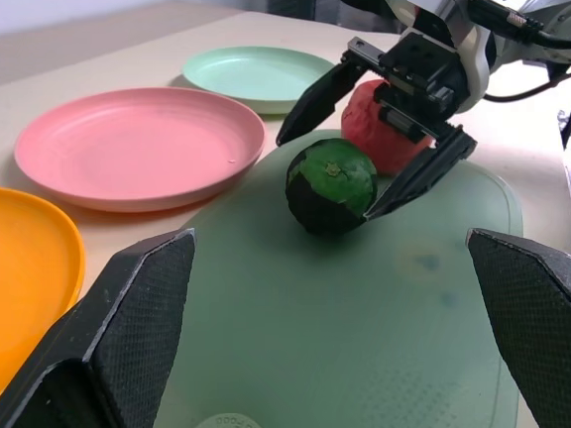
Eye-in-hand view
Depth of the red-pink apple near [377, 127] from the viewer in metres? Answer: About 0.282 m
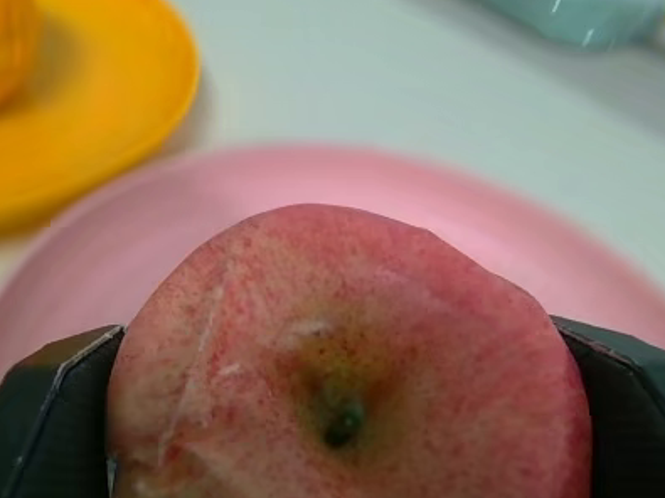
Depth of the spot at [438, 24] from the viewer in metres? Answer: About 0.406 m
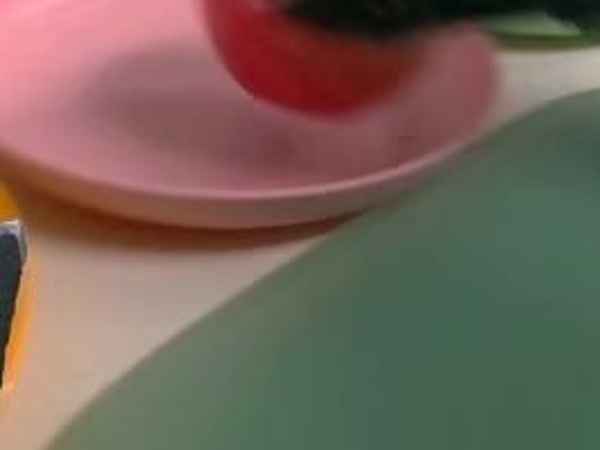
Depth of the plate near [96, 93] from the viewer in metres? Answer: About 0.305 m
